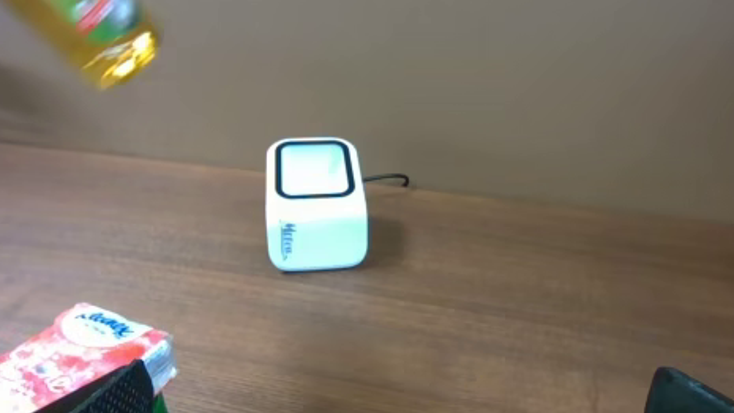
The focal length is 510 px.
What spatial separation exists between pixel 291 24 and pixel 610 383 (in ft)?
1.600

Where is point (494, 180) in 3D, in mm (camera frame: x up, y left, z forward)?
(31, -155, 611)

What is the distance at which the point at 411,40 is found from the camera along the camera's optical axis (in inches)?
22.22

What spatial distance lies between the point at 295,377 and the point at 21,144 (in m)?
0.654

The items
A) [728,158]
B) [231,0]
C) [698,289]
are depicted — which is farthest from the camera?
[231,0]

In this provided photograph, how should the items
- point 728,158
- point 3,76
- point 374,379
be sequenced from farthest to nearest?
1. point 3,76
2. point 728,158
3. point 374,379

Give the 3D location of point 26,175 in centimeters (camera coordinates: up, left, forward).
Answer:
(3.9, 42.9, 67.0)

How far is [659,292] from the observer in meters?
0.436

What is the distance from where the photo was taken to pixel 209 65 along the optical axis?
64.3 cm

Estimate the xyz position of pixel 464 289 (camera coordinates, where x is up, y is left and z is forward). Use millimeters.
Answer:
(-73, -86, 446)

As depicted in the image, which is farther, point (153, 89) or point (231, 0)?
point (153, 89)

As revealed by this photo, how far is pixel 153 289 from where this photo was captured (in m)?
0.446

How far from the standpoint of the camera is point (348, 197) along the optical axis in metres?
0.464

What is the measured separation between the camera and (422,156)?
0.622 meters

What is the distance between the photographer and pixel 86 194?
617 millimetres

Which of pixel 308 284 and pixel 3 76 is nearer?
pixel 308 284

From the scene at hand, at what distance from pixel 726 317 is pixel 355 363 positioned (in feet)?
1.013

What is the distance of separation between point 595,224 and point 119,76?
478 mm

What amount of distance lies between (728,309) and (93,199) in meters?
0.658

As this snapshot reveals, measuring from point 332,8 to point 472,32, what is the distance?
0.159 meters

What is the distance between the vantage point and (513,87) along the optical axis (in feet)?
1.827

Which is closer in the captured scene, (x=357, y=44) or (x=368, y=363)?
(x=368, y=363)

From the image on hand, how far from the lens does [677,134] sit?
53.2cm
